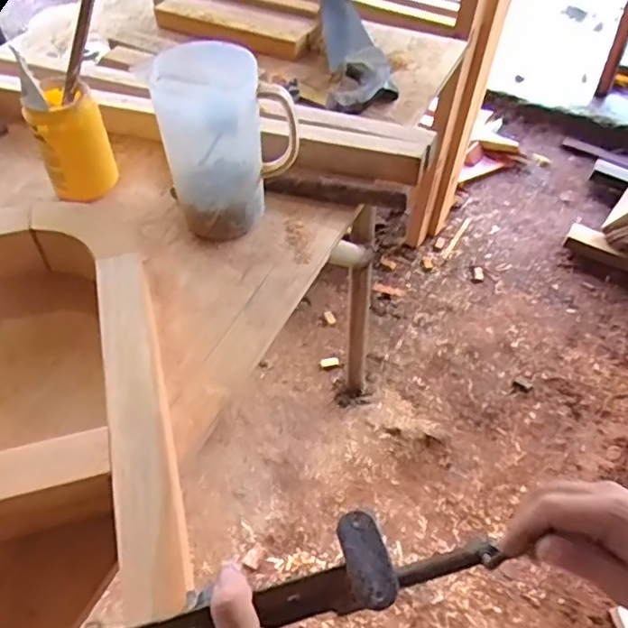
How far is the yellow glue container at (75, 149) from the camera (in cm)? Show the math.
Edges: (45, 80), (96, 200)
True size ≈ 18.0 cm
Apparent size = sqrt((96 - 45)^2 + (200 - 80)^2) = 130 px
Focal length ≈ 610 px
Depth = focal length * true size / apparent size = 610 * 18.0 / 130 = 84.5 cm
